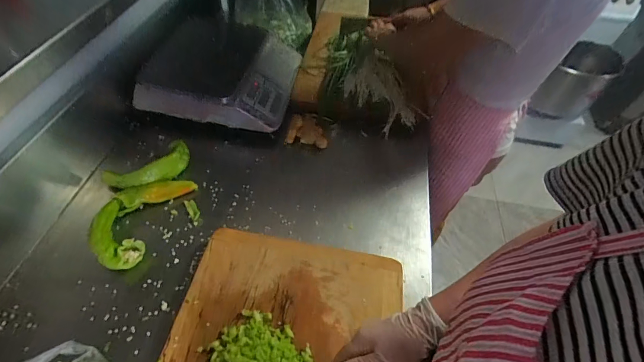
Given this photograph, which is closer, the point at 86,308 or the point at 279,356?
the point at 279,356

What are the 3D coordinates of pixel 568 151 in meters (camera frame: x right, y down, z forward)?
(1.541, -0.186, 2.174)

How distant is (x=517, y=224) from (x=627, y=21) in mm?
1065

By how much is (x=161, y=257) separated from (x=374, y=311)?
0.394 metres

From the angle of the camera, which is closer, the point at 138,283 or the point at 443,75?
the point at 138,283

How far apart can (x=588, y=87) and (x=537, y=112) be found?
270 mm

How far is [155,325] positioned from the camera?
0.537 m

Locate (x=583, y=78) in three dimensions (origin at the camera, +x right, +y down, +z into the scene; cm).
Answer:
(128.1, -50.3, 170.0)

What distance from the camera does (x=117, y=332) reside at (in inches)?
20.70

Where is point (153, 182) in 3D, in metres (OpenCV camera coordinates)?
(-0.343, 0.004, 0.666)

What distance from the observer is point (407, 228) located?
0.664 m

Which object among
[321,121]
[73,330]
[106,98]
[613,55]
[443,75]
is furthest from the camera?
[613,55]

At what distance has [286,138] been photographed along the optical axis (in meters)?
0.790

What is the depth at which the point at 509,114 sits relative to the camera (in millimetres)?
802

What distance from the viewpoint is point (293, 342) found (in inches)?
19.49

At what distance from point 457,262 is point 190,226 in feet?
4.147

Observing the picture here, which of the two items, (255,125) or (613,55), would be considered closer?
(255,125)

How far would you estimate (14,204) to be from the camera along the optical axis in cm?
62.2

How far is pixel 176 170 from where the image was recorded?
683 mm

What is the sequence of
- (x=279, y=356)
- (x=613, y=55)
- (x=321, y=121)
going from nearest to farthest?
1. (x=279, y=356)
2. (x=321, y=121)
3. (x=613, y=55)

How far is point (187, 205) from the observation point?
0.667m

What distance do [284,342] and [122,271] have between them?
31.3 cm

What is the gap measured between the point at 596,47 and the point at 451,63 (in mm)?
1408
